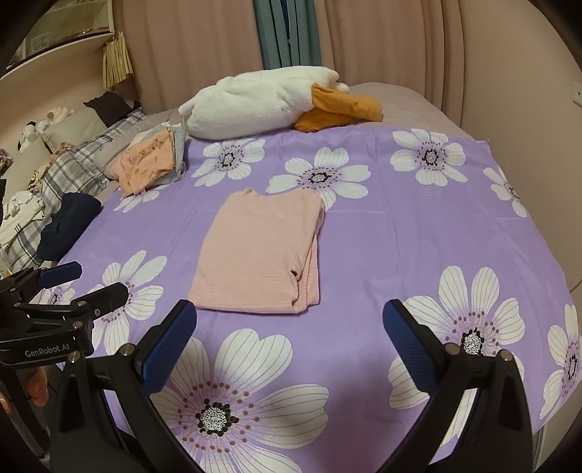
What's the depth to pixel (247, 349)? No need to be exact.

around 0.25 m

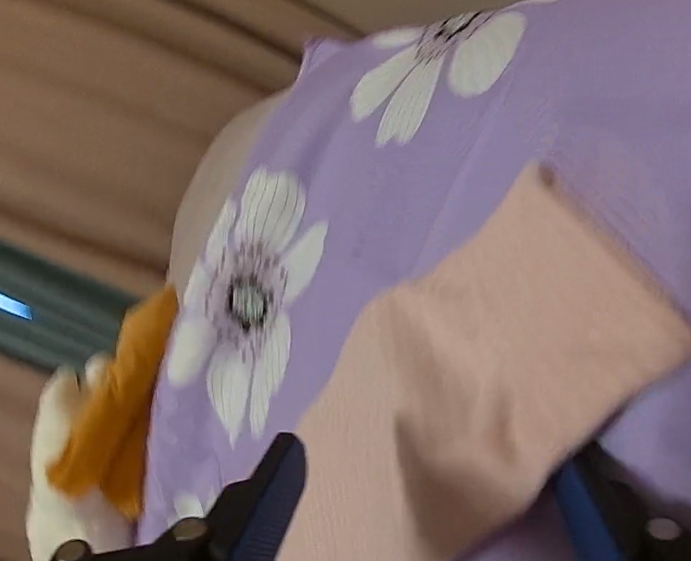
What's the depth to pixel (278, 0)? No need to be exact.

around 0.96 m

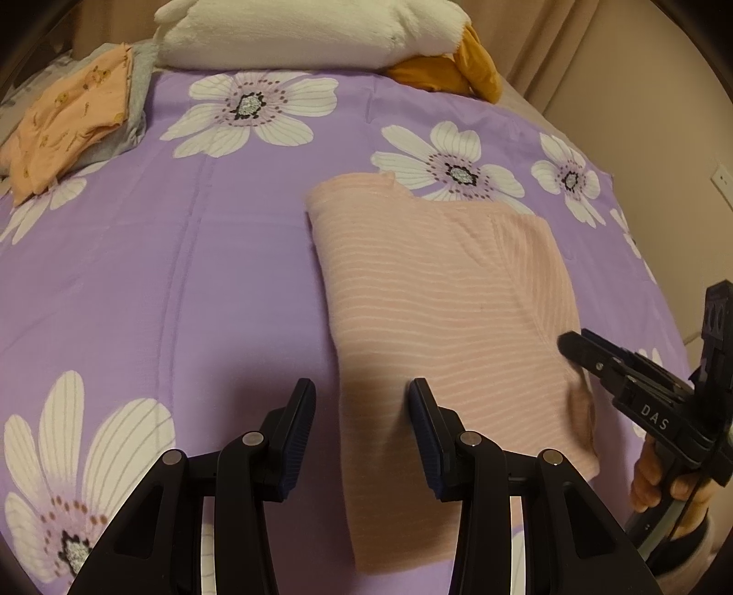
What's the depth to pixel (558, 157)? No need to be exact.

around 0.39 m

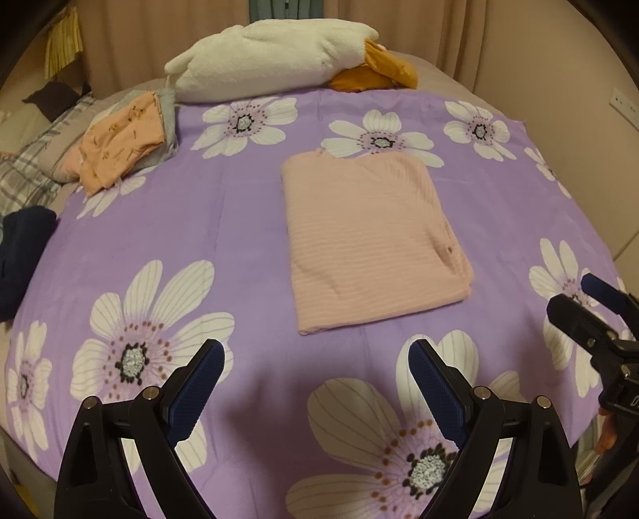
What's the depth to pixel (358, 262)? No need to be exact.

around 0.24 m

